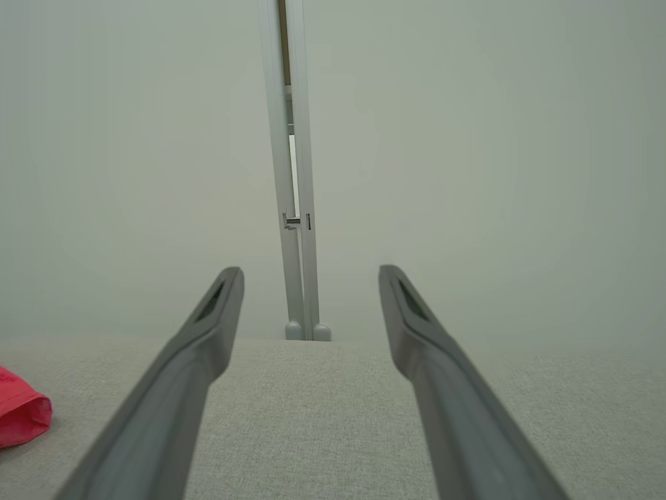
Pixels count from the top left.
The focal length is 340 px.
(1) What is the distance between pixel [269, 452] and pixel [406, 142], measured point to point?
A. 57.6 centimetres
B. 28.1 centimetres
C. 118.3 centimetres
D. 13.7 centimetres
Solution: A
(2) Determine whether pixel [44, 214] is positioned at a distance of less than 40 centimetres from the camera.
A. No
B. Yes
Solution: A
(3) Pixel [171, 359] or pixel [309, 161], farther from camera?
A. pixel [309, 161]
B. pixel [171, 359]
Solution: A
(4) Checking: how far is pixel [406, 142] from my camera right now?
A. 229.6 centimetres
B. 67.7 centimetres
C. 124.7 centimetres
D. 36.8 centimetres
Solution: B
